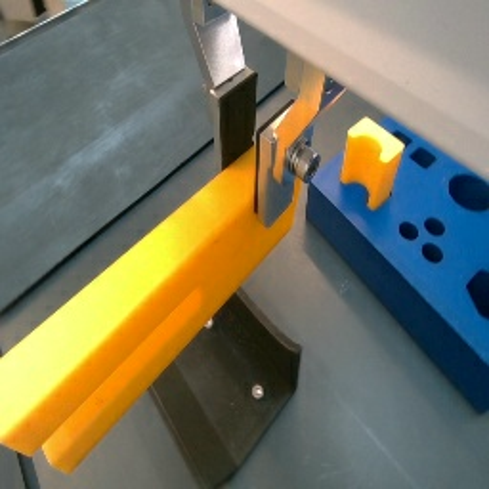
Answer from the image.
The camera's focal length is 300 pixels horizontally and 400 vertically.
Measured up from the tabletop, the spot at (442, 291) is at 5.0 centimetres.
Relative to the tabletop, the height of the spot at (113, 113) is 7.0 centimetres.
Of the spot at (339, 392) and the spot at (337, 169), the spot at (339, 392) is lower.
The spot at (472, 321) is 5.0 centimetres above the tabletop.
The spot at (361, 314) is 0.0 centimetres above the tabletop.
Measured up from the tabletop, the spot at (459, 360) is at 2.9 centimetres.
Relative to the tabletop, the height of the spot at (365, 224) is 5.0 centimetres.
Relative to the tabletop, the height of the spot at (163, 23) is 10.7 centimetres.
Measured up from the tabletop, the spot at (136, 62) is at 9.3 centimetres.
